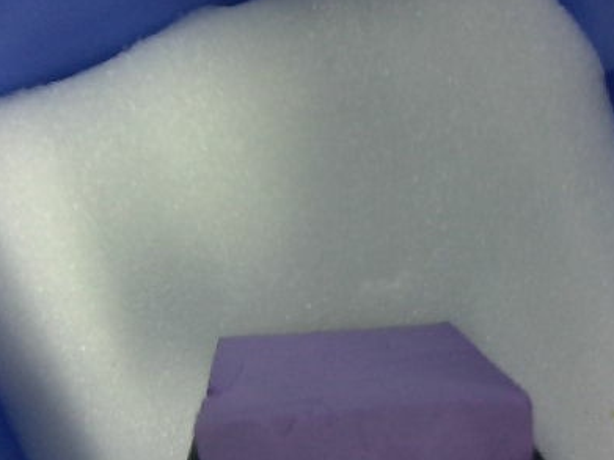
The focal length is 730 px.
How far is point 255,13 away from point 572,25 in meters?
0.079

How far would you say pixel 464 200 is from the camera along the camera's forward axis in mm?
184

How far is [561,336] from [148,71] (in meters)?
0.125

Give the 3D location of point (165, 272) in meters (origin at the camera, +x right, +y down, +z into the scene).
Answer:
(-0.036, 0.011, 0.184)

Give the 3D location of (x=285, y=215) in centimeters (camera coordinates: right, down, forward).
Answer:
(-0.6, -0.4, 18.3)

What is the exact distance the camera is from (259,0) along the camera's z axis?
0.180m

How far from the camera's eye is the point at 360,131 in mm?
182

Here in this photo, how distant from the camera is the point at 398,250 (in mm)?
185

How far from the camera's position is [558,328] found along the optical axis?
0.614ft

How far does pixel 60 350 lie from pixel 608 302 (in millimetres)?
140

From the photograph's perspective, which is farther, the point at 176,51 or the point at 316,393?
the point at 176,51

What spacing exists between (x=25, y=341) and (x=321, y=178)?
8.5 centimetres

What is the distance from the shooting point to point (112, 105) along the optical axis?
0.181m

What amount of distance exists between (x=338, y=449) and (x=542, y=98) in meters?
0.105

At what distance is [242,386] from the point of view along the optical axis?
139 mm

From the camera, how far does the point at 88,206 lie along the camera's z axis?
182 millimetres

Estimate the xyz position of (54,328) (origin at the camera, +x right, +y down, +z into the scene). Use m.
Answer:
(-0.064, 0.025, 0.184)

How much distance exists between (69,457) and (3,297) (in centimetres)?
4.4

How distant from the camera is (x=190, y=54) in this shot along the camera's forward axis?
0.590ft

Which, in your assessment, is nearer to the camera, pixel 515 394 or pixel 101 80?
pixel 515 394

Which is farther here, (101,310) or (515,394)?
(101,310)
